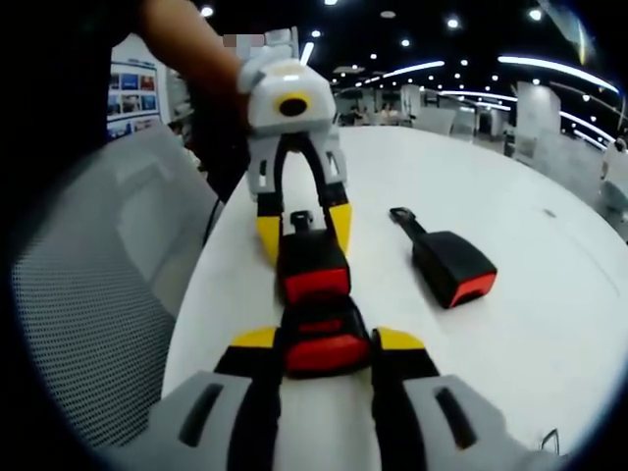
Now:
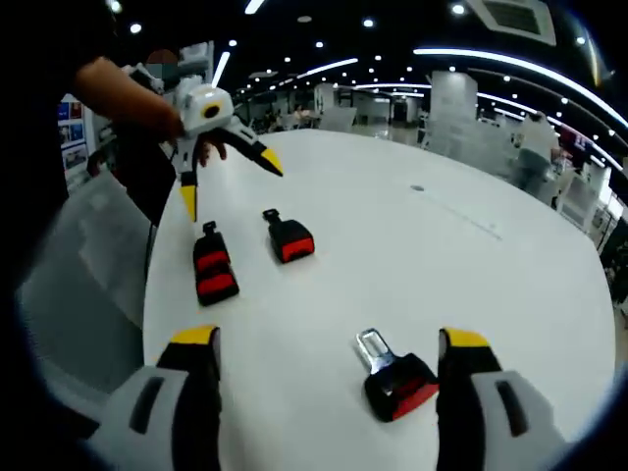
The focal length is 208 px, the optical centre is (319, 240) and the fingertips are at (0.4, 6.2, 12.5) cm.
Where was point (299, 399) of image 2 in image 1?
out of view
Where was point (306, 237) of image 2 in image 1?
[490, 273]
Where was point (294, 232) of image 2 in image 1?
[474, 261]
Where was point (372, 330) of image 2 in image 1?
out of view
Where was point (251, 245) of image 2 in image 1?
[380, 263]
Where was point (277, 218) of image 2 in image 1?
[416, 224]
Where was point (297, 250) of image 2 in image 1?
[472, 290]
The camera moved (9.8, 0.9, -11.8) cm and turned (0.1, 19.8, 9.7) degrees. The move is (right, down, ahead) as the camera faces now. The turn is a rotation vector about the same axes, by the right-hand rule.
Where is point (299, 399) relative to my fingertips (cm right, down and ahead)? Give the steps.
In image 1: out of view, so can't triangulate
Estimated depth ≈ 13.4 cm
Right of the camera ≈ -1.6 cm
Down from the camera ≈ 13.2 cm
Offset = (right, down, depth) − fingertips = (-1.6, 13.2, 13.4) − (0.4, 6.2, 12.5) = (-2.0, 7.0, 0.9) cm
Would the fingertips close on that exact spot? no
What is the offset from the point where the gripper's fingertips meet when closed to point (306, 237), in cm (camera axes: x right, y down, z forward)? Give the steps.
In image 1: (490, 273)
Lens distortion: too large to triangulate
Estimated depth ≈ 26.5 cm
Right of the camera = (x − centre x) × depth / focal length = (306 − 319) × 26.5 / 208 = -1.7 cm
Down from the camera = (y − centre y) × depth / focal length = (237 − 240) × 26.5 / 208 = -0.4 cm
Offset = (right, down, depth) − fingertips = (-1.7, -0.4, 26.5) − (0.4, 6.2, 12.5) = (-2.1, -6.6, 14.0) cm
Would the fingertips close on that exact spot? no
